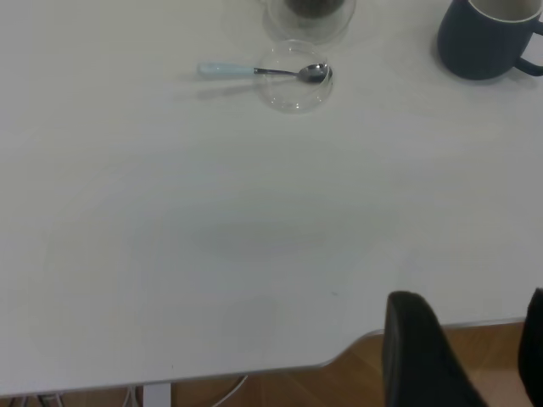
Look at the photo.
<question>How far is the surface at (523, 95) away from the surface at (419, 173)? Roughly is fine. Tell me briefly.</question>
<answer>Roughly 6 in in a straight line.</answer>
<question>The surface at (394, 104) is how far from the surface at (409, 91)? Roughly is fine. Tell me briefly.</question>
<answer>Around 1 in, point to point.</answer>
<question>What's the camera depth reading for the surface at (409, 91)? Roughly is fine. Tell me briefly.</question>
<answer>The camera is 23 in from the surface at (409, 91).</answer>
<question>Distance of the surface at (178, 308) relative to the surface at (475, 131)? Roughly is fine. Tell me briefly.</question>
<answer>~14 in</answer>
<question>camera to the surface at (178, 308) distance pls
Roughly is fine. Tell me briefly.</question>
<answer>19 in or so.</answer>
